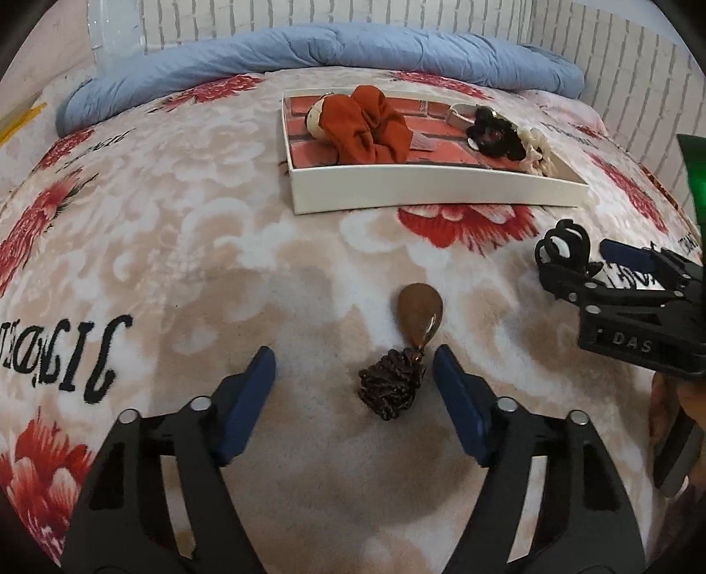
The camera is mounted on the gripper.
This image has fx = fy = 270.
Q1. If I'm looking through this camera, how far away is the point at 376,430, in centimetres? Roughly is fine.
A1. 10

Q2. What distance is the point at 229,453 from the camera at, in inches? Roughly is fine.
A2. 2

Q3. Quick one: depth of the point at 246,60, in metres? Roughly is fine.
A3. 0.51

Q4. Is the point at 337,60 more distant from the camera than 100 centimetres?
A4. no

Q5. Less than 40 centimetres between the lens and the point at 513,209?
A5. yes

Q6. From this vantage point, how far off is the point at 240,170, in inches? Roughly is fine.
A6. 8

